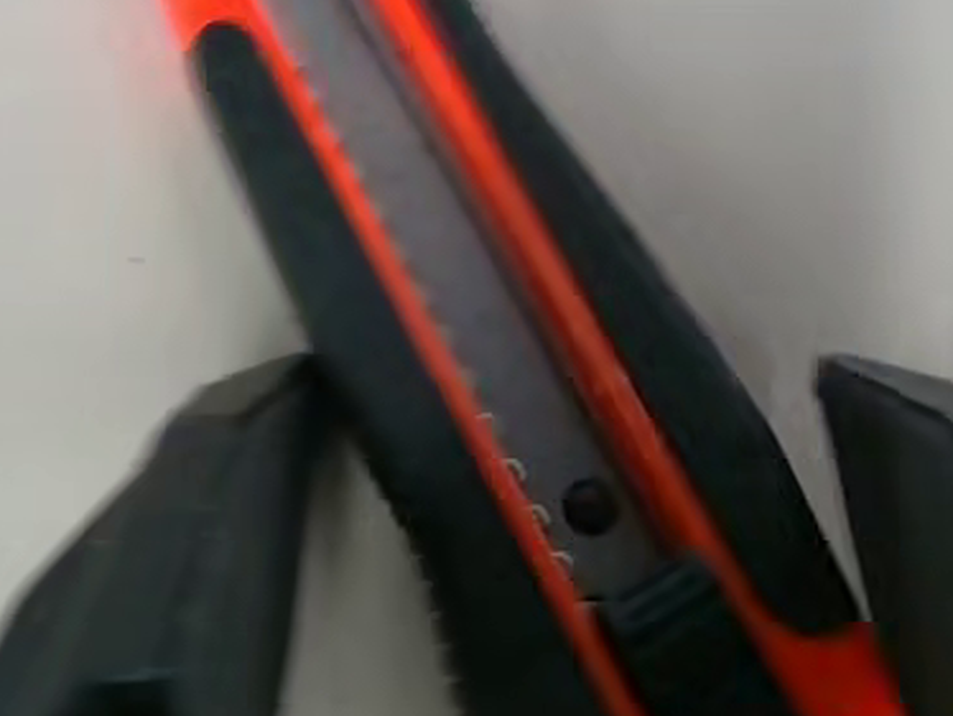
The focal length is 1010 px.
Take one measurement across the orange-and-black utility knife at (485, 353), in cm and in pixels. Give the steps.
Physical span ≈ 3.2 cm
Edge pixels: (346, 414), (662, 278)
Span in pixels = √((662 − 346)² + (414 − 278)²) = 344 px
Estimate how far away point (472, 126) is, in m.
0.099
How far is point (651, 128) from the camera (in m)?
0.107
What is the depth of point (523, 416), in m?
0.092
